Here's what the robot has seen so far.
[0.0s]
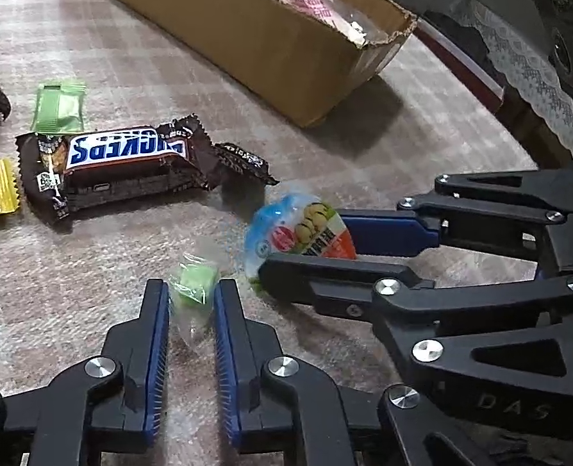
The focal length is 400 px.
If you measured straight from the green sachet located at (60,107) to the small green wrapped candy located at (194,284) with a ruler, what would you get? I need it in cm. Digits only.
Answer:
10.6
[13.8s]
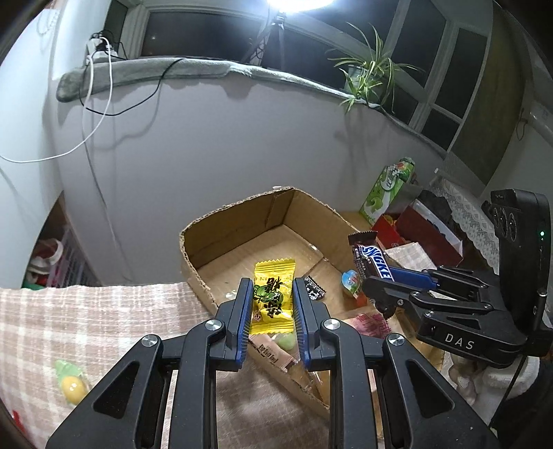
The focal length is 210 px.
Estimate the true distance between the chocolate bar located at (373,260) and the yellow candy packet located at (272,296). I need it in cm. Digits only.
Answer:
10.2
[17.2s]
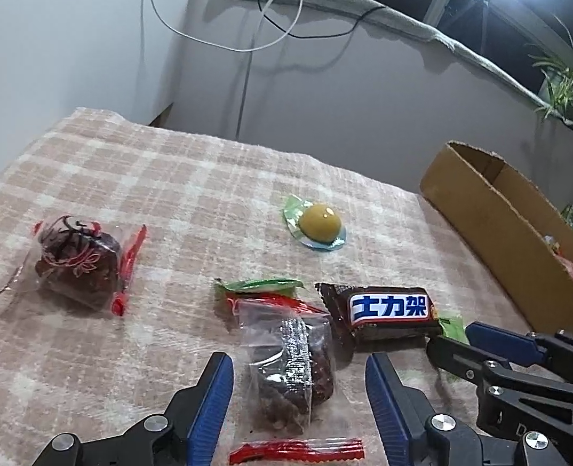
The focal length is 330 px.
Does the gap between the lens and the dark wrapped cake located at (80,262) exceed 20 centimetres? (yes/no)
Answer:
No.
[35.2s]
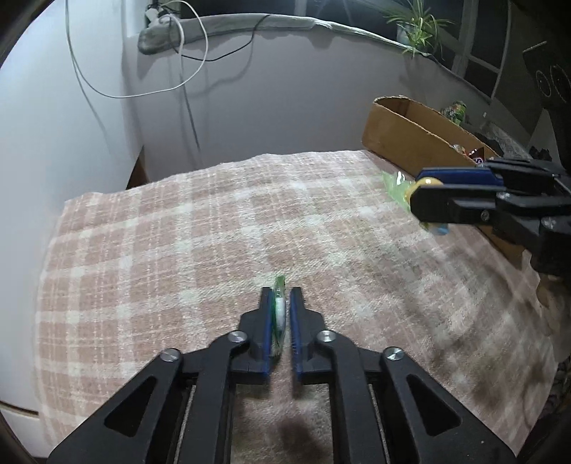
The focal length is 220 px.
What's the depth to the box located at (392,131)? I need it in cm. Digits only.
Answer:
19.9
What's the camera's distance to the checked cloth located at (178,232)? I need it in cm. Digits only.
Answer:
14.5
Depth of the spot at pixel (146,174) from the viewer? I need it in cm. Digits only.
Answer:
54.7
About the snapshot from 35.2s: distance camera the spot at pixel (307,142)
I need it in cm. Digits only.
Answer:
63.7
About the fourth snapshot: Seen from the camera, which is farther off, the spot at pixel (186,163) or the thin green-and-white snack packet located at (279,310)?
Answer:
spot at pixel (186,163)
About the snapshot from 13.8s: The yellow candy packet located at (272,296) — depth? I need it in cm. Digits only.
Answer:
11.4
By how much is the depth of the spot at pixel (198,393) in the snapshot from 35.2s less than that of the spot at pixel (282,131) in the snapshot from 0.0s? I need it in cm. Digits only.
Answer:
16.5
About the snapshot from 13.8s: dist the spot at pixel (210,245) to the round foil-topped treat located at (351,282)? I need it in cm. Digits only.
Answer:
15.6
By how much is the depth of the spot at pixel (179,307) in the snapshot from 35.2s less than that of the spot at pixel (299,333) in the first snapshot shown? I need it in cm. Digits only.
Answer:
3.2
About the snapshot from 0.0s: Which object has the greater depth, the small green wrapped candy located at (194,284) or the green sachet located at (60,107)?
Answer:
green sachet
